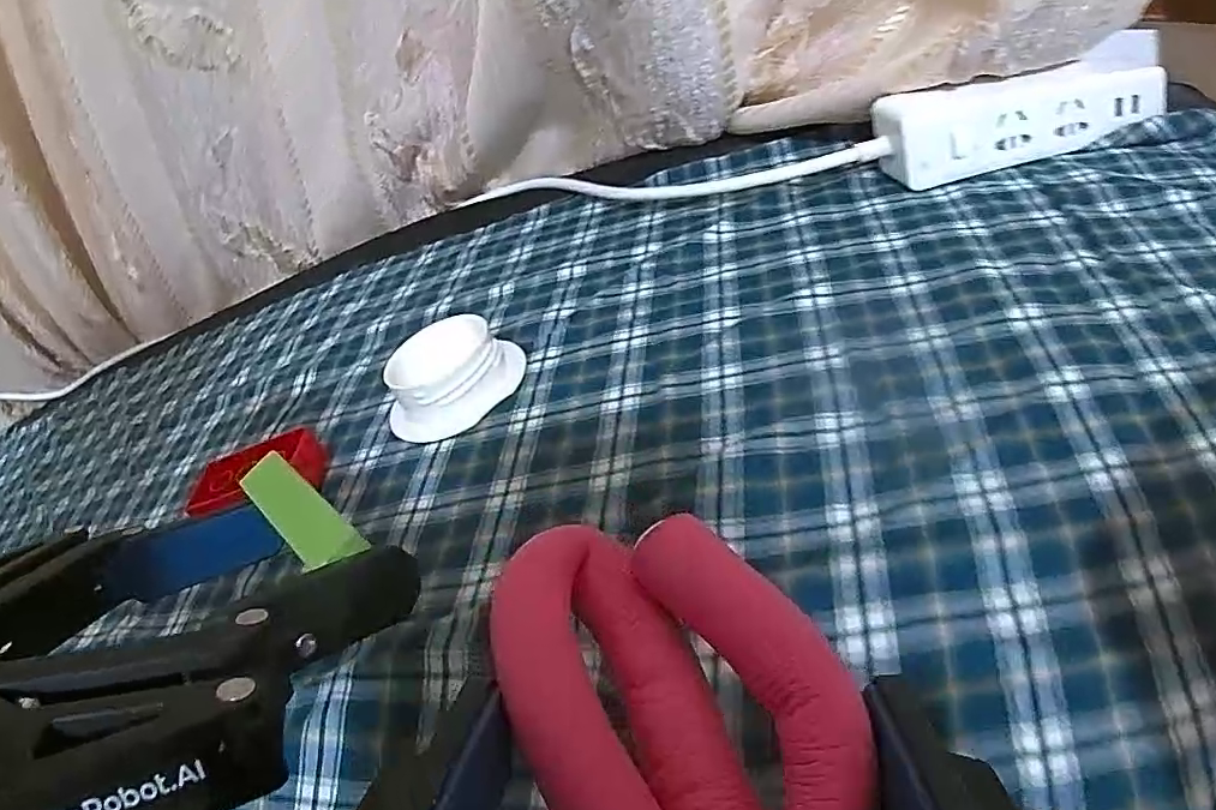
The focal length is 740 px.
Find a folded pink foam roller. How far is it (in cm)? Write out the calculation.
Position in the image: (687, 711)
Endpoints: (539, 788), (839, 659)
Size in the image = √((839 - 539)² + (788 - 659)²) = 327 px
Physical size ≈ 5.1 cm
Depth = focal length × physical size / size in the image = 740 × 5.1 / 327 = 11.5 cm
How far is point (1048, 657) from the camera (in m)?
0.16
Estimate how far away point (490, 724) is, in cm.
10.7
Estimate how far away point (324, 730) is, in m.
0.19
